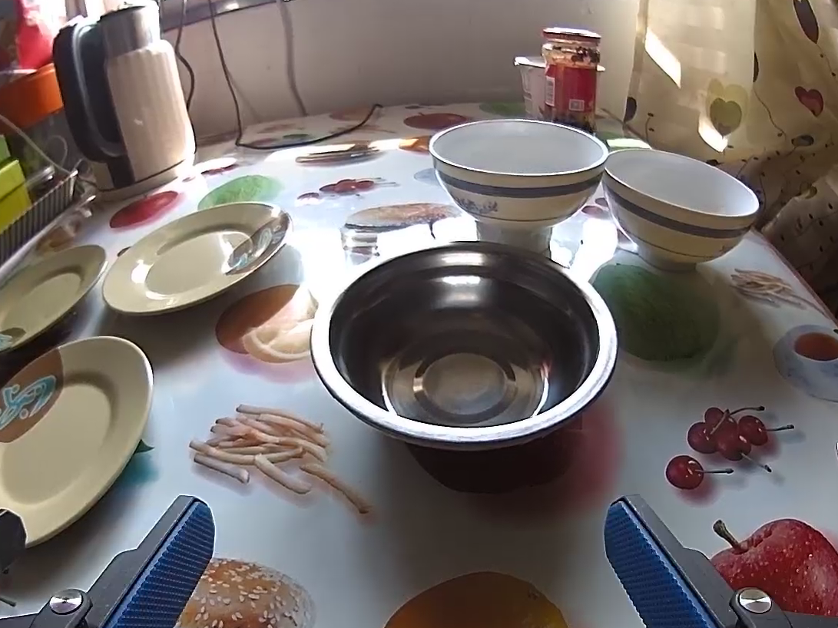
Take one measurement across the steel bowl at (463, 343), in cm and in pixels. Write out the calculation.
Physical span ≈ 12.5 cm
Opposite edges: (311, 345), (616, 345)
Span in pixels = 616 - 311 = 305 px
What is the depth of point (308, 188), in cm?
41.0
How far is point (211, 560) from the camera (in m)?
0.162
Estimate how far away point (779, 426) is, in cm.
17.9
